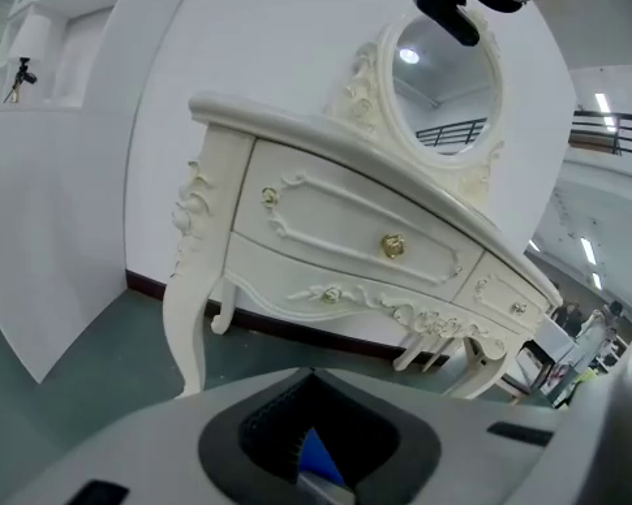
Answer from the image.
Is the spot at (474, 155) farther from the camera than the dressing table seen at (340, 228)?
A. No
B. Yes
B
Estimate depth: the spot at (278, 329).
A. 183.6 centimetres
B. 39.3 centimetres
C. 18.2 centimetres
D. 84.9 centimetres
D
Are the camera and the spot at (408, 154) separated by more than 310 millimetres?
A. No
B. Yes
B
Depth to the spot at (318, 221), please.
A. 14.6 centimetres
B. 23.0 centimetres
B
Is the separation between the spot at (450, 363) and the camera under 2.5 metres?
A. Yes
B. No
A
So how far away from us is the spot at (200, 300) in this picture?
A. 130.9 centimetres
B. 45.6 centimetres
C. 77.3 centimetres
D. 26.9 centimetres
D
